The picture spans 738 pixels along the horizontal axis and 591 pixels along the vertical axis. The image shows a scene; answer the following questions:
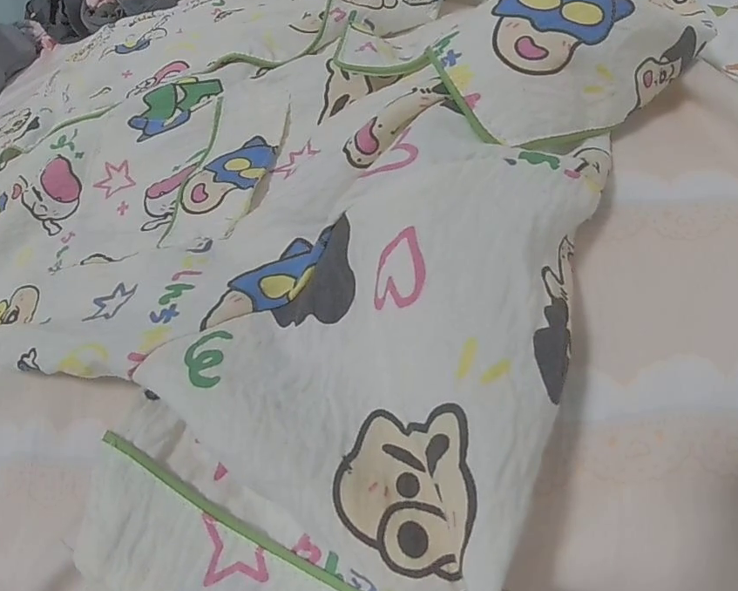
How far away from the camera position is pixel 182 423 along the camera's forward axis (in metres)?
0.130

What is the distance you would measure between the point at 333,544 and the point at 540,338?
2.72 inches

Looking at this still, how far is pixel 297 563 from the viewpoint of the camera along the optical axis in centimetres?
10.1

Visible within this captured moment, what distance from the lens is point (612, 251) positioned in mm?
123

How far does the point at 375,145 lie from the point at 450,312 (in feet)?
0.239

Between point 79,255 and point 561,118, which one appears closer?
point 561,118

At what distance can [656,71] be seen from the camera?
14.5 cm

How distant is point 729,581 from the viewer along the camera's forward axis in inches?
2.82

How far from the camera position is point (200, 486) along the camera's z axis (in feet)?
0.396

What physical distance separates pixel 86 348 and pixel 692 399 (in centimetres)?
20.5

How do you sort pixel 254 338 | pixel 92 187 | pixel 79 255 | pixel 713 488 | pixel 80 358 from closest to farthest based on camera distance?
pixel 713 488
pixel 254 338
pixel 80 358
pixel 79 255
pixel 92 187

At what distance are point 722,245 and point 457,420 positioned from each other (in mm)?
100

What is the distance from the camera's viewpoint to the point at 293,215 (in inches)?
6.25

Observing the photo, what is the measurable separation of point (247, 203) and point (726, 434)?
186mm

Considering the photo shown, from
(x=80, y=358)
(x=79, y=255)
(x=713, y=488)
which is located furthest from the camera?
(x=79, y=255)

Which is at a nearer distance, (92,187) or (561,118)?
(561,118)

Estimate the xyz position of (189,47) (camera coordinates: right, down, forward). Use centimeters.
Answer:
(-14.3, -19.1, 33.1)

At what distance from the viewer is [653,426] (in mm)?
96

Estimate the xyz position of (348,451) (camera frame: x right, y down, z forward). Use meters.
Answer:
(-0.006, 0.037, 0.104)

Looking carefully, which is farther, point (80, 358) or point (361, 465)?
point (80, 358)

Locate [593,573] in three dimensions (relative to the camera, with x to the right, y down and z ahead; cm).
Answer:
(5.2, 6.6, 8.5)

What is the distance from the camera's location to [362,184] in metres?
0.132

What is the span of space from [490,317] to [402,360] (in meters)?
0.022
